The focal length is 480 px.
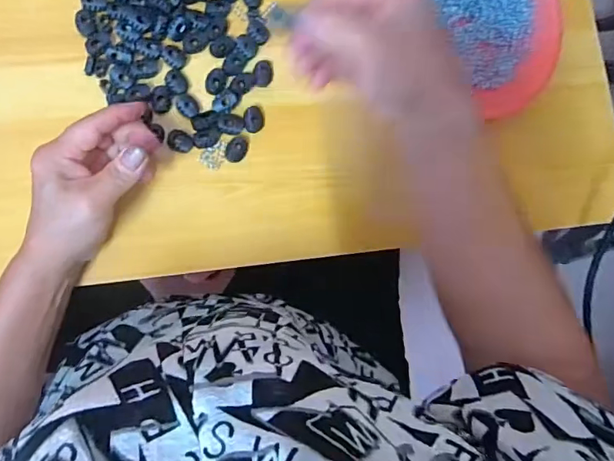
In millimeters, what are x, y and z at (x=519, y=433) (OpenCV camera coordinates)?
(100, 96, 267)

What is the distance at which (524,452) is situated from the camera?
0.258 m

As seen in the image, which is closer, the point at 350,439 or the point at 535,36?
the point at 350,439

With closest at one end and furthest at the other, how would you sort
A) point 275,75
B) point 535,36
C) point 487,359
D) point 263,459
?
point 263,459
point 487,359
point 275,75
point 535,36

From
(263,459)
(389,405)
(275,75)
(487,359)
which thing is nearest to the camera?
(263,459)

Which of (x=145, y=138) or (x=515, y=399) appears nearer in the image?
(x=515, y=399)

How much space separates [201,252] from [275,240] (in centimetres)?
6.3

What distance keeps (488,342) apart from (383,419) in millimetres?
118

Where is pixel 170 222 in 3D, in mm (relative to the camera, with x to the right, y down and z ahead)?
(-115, -7, 384)

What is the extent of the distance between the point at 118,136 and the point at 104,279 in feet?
0.378

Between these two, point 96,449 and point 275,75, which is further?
point 275,75

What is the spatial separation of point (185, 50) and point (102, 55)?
0.228 feet

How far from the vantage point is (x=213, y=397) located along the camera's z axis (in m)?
0.248

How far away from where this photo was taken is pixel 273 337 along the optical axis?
11.95 inches

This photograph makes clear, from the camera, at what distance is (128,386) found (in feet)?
0.836

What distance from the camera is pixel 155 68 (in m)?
0.371

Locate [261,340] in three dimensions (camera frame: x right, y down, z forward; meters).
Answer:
(-0.030, 0.065, 0.294)

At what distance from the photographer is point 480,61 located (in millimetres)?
462

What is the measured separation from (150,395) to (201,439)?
0.038m

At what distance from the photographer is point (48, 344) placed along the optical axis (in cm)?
33.7

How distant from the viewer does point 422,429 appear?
0.261 m

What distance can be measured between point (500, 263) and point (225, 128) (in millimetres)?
223

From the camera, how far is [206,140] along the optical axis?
0.384 m
